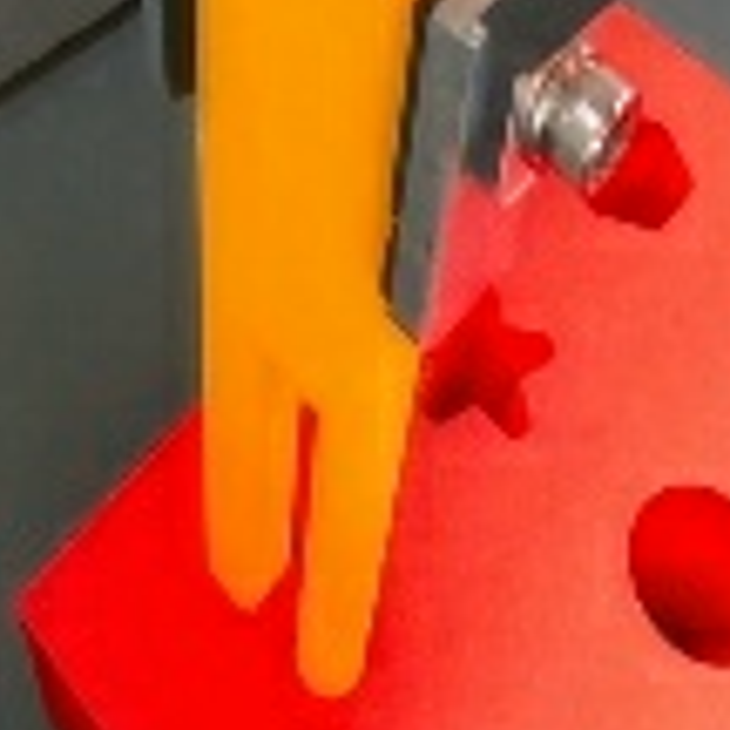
Is the surface at (564, 591) less than 50 centimeters away from where the picture was taken? (yes/no)

yes

Say which is more distant from the camera: the surface at (91, 77) or the surface at (638, 375). Answer in a sentence.

The surface at (91, 77) sits farther back.

How far back from the lens is the surface at (50, 679) (cm)? Tell me briefly.

Depth: 24.0 centimeters.

Straight-line distance, the surface at (618, 713) to the surface at (91, 77) (cm)? Answer in a sentence.

That's roughly 24.5 centimeters.

What's the z-distance of the surface at (490, 557) from the camera (cm)? Tell me briefly.

Roughly 25.0 centimeters.

